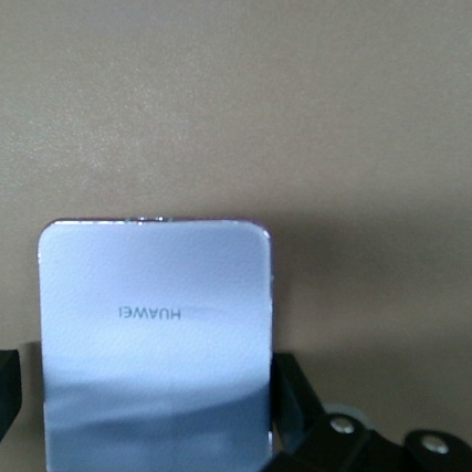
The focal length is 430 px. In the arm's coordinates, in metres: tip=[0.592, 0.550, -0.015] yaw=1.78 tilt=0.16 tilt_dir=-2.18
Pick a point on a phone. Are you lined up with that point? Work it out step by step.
Phone: at (155, 345)
Spot straight below the gripper: (150, 364)
Offset right in the image ≈ 0.007 m
Offset up in the image ≈ 0.017 m
Image right, in the arm's axes = (cos(yaw), sin(yaw)) = (cos(1.78), sin(1.78)) = (-0.208, 0.978)
Image up, in the arm's axes = (-sin(yaw), cos(yaw)) = (-0.978, -0.208)
Move = offset right × image right + offset up × image up = 0.007 × (-0.208, 0.978) + 0.017 × (-0.978, -0.208) = (-0.018, 0.003) m
Target = tip + move = (0.592, 0.550) + (-0.018, 0.003) = (0.574, 0.553) m
Length of the move = √((-0.018)² + 0.003²) = 0.018 m
Lined up (within 0.02 m)? 0.018 < 0.02, so yes
